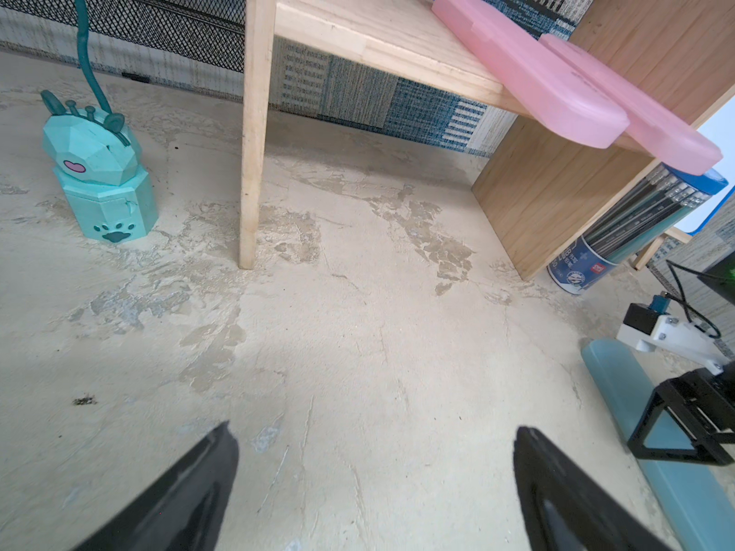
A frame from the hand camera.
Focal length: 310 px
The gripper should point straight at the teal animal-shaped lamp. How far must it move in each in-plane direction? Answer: Move 20.9 centimeters to the left and 6.2 centimeters up to align with the teal animal-shaped lamp.
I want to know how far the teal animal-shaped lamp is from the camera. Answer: Somewhere near 22.4 centimeters.
